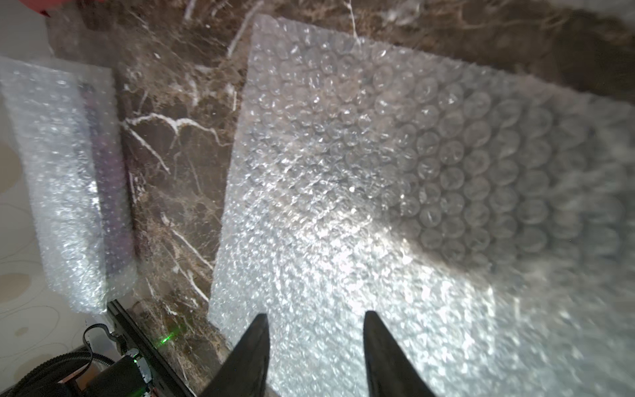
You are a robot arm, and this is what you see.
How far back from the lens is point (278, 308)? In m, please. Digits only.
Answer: 0.180
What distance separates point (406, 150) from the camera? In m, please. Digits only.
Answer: 0.110
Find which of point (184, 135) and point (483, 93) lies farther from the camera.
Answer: point (184, 135)
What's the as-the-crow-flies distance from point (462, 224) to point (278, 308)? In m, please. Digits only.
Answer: 0.143
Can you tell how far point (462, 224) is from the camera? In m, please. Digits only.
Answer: 0.105
